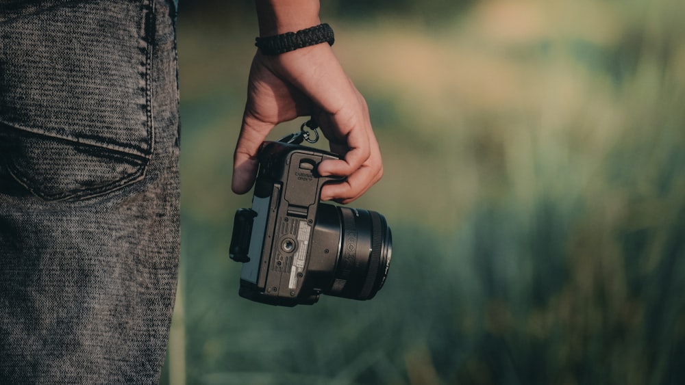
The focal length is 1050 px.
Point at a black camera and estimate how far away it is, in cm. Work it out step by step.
Position in the image: (305, 234)
Opposite edges: (257, 155), (359, 299)
Size in pixels = √((359 − 257)² + (299 − 155)²) = 176 px
Physical size ≈ 12.6 cm
Depth = focal length × physical size ÷ size in pixels = 1050 × 12.6 ÷ 176 = 75.2 cm
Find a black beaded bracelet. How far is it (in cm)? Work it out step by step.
Position in the image: (296, 40)
Opposite edges: (257, 47), (332, 32)
Size in pixels = √((332 − 257)² + (47 − 32)²) = 76 px
Physical size ≈ 5.1 cm
Depth = focal length × physical size ÷ size in pixels = 1050 × 5.1 ÷ 76 = 70.5 cm
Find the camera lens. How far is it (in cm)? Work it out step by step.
Position in the image: (357, 250)
Opposite edges: (350, 208), (366, 299)
Size in pixels = √((366 − 350)² + (299 − 208)²) = 92 px
Physical size ≈ 6.9 cm
Depth = focal length × physical size ÷ size in pixels = 1050 × 6.9 ÷ 92 = 78.8 cm
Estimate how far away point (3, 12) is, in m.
0.560
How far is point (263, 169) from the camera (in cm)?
75.6
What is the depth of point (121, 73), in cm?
57.5
